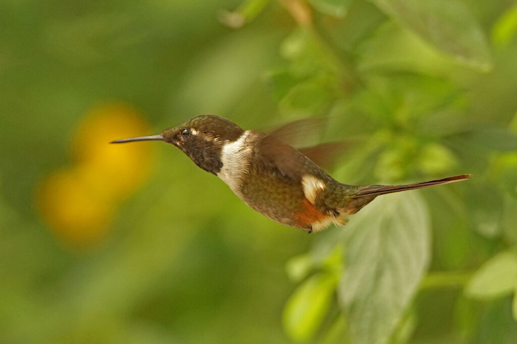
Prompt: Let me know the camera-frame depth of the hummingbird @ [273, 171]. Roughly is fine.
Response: 223 mm

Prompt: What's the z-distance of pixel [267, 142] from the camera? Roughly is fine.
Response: 213 mm

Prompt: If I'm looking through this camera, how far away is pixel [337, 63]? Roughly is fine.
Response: 292 mm

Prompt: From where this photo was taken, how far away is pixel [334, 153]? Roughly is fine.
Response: 233 mm

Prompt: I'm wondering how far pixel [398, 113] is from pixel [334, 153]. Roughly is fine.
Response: 75 mm

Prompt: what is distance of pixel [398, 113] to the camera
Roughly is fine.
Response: 302 mm

